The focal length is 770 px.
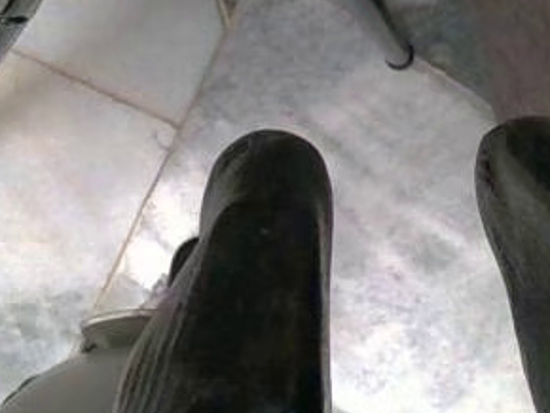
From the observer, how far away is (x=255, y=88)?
0.647 meters

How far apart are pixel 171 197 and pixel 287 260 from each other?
58.7cm

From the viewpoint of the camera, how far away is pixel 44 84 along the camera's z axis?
630mm

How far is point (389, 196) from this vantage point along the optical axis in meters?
0.650

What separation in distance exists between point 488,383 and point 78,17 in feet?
1.490

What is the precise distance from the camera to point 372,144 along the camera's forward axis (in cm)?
64.8

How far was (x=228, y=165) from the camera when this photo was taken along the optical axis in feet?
0.295

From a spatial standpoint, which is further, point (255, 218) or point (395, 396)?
point (395, 396)

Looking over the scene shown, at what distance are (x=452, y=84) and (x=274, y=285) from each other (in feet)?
1.998

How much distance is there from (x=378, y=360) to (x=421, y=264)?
89 mm

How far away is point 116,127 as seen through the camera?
2.072ft

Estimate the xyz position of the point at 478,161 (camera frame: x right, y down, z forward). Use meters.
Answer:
(0.027, -0.006, 0.099)

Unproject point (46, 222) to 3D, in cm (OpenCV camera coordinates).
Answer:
(-18.2, 1.2, 63.5)

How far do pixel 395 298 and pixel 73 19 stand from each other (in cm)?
35.2

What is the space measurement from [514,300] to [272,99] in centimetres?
56.5

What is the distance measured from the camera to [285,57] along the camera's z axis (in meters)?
0.644

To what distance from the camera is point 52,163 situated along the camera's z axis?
62.9 centimetres

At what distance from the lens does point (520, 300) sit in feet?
0.291

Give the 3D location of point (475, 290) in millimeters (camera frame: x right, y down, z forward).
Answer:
(169, 71, 648)
